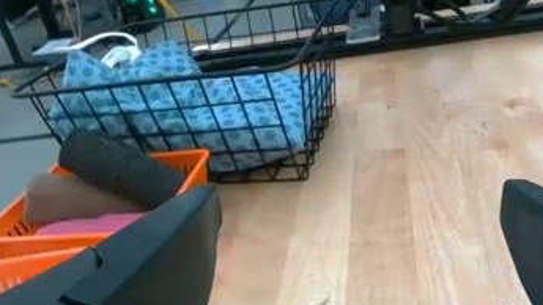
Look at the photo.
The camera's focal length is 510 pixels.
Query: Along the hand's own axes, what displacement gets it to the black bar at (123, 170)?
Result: 16.4 cm to the left / 12.9 cm down / 26.7 cm forward
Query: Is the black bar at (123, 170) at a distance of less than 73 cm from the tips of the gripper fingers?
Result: yes
